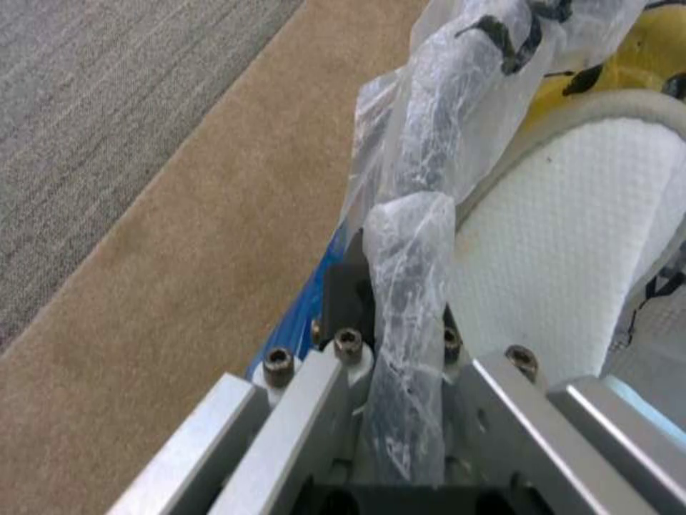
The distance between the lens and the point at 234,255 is 17.4 inches.
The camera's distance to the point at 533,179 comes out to 5.5 inches.
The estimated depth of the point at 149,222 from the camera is 17.6 inches.
